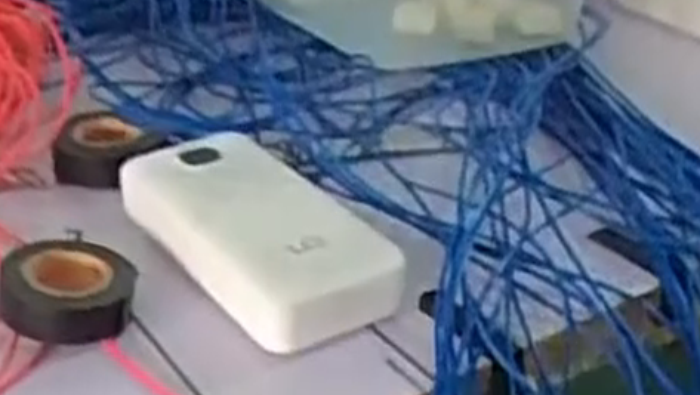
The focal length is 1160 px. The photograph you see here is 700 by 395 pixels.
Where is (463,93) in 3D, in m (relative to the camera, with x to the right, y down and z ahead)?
(0.060, -0.055, 0.620)

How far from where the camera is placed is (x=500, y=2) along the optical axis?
680 mm

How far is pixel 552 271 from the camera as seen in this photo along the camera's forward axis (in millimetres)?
498

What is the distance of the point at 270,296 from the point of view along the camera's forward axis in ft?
1.464

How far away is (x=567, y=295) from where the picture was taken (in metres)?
0.494

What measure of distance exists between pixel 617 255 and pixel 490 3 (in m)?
0.219

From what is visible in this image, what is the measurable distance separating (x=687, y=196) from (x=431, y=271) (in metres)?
0.140

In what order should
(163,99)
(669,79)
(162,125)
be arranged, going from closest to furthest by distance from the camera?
1. (162,125)
2. (163,99)
3. (669,79)

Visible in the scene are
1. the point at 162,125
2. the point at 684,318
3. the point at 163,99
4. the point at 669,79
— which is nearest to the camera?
the point at 684,318

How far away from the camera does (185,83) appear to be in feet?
2.142

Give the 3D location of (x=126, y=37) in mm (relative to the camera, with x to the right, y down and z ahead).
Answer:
(-132, -95, 681)

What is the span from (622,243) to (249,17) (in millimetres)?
299

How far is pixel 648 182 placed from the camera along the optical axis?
566mm

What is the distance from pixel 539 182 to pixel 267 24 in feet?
0.795

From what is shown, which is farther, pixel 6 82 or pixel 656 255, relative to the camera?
pixel 6 82

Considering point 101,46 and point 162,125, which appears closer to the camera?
point 162,125

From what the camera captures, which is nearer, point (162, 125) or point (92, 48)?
point (162, 125)

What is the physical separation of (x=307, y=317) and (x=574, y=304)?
0.118 meters

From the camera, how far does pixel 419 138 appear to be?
0.599 meters

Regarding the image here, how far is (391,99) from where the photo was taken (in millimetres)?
648

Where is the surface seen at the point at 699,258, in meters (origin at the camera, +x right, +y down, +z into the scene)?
(0.151, 0.027, 0.517)

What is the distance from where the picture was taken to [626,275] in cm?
50.6

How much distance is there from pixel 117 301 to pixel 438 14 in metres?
0.313
